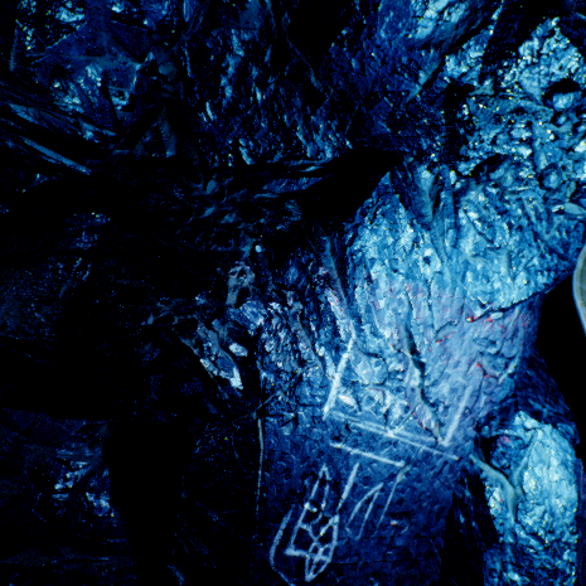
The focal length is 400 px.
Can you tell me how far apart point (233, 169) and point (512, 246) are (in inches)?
89.8

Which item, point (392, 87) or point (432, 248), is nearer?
point (392, 87)

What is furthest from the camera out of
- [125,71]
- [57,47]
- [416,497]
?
[416,497]

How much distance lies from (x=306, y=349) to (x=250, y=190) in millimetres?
1251

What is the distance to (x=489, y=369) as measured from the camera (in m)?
3.56

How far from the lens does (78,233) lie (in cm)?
278

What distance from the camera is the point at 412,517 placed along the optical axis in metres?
3.38

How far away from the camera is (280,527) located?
2948 millimetres

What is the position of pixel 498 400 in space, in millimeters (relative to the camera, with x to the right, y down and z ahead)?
(1815, 949, 3614)

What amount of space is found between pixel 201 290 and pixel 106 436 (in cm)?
166

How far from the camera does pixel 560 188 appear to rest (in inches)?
124

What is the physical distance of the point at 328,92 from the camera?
278cm

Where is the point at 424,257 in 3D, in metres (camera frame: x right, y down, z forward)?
(1.00, -0.27, 3.13)

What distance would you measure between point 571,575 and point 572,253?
100 inches

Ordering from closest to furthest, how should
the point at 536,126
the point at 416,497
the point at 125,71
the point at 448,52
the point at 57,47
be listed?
1. the point at 57,47
2. the point at 125,71
3. the point at 448,52
4. the point at 536,126
5. the point at 416,497

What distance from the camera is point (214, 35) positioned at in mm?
2608

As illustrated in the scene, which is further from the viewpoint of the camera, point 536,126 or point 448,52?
point 536,126

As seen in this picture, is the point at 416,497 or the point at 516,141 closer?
the point at 516,141

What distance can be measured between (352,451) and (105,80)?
2.85m

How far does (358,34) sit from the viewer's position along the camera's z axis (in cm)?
250

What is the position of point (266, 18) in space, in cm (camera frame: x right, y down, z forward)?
(-17, -174, 256)

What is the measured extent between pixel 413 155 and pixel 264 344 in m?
1.79

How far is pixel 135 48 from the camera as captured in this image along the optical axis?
180cm
